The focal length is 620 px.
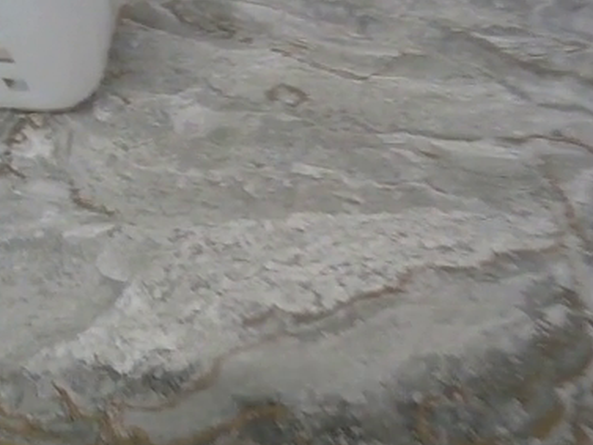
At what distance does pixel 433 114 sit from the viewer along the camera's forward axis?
0.751 ft

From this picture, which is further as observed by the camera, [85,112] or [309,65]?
[309,65]

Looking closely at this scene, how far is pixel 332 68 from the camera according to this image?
239 mm

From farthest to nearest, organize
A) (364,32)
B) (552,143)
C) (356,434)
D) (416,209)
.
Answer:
(364,32)
(552,143)
(416,209)
(356,434)

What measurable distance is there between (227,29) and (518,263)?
143 millimetres

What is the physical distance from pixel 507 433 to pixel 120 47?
0.187m

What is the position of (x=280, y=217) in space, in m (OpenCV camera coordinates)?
(-0.005, -0.001, 0.195)

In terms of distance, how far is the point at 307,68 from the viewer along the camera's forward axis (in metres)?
0.238

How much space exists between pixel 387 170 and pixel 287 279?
56 mm

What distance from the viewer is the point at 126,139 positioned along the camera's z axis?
0.209 metres

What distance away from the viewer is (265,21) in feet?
0.829

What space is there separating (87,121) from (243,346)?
0.098 meters

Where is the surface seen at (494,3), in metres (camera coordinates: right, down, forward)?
(0.089, -0.098, 0.275)

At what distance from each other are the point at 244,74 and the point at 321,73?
2.9 cm

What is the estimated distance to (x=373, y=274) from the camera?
18.5 cm

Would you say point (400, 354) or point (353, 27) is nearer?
point (400, 354)

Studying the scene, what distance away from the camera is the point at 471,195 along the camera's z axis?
0.677 ft

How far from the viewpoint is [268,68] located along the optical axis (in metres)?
0.236

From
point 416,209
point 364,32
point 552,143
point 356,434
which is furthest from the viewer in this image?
point 364,32

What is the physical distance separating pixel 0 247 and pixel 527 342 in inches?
6.11

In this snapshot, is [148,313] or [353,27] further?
[353,27]

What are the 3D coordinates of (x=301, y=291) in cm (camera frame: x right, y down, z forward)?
(0.2, 2.0, 17.9)

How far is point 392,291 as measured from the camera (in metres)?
0.181
